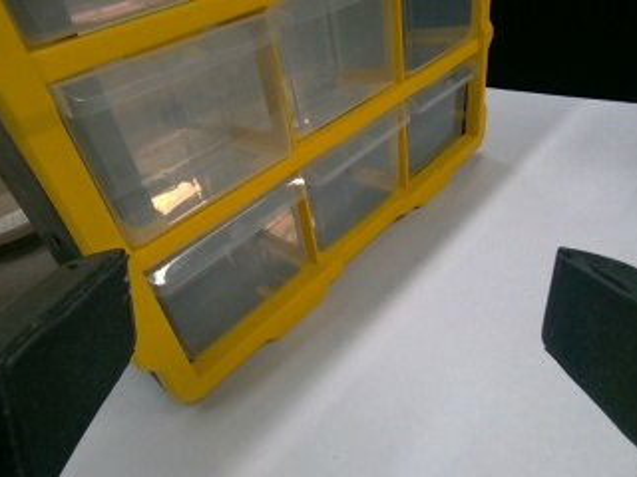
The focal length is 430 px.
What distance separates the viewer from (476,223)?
1.255 ft

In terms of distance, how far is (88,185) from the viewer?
176 mm

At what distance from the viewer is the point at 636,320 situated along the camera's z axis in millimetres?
67

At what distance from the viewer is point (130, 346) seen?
88 millimetres

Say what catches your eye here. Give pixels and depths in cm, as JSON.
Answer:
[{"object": "cabinet", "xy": [200, 169], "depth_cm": 22.3}]

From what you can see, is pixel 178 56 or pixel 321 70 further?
pixel 321 70

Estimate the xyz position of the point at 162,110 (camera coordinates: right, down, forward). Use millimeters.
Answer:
(-72, -59, 195)

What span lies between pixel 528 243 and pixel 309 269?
17.7 centimetres

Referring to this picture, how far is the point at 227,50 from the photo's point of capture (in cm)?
21.2

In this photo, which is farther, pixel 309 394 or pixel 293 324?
pixel 293 324

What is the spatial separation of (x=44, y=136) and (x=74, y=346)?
0.409 ft

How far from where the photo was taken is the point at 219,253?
0.241 metres

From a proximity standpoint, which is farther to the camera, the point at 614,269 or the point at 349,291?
the point at 349,291

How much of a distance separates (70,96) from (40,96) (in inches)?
0.40

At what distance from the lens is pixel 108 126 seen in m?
0.178

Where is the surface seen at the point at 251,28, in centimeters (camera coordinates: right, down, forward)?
(-3.4, -10.7, 21.8)

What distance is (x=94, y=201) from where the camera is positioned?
0.592 feet

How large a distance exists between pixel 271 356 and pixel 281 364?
10 millimetres
